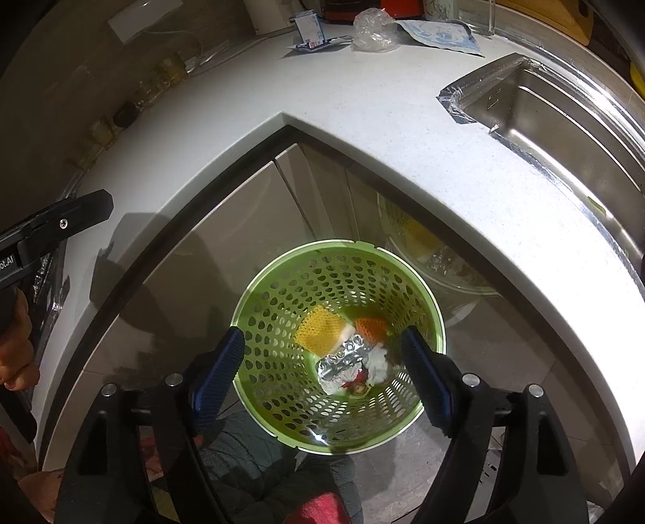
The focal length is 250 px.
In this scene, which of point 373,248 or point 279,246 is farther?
point 279,246

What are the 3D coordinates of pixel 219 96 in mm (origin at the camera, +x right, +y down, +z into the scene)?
(-156, -257, 291)

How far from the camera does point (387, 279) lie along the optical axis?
0.341 meters

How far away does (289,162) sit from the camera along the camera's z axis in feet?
0.941

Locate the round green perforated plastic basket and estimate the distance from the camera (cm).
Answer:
(281,387), 36.1 cm

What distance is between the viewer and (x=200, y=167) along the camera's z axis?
0.699ft

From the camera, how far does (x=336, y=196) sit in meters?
0.321

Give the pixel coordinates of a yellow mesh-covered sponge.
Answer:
(318,327)

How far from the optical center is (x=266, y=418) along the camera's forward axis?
25.5 centimetres

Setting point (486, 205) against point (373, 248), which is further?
point (373, 248)

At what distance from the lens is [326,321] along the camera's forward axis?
0.490 m

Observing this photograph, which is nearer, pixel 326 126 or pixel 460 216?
pixel 460 216

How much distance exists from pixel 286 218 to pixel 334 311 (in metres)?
0.255

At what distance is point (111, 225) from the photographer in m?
0.232

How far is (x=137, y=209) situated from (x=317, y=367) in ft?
1.452

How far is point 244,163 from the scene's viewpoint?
0.247m

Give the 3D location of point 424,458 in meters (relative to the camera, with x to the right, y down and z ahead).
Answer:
(0.393, 0.734, 0.670)

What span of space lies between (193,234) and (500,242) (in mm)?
295

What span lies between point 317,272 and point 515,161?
0.301 metres

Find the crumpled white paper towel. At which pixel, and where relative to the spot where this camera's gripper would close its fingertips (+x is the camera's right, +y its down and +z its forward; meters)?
(379, 362), offset (0.117, 0.162, 0.343)

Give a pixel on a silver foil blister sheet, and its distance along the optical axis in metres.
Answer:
(343, 362), 0.490 metres
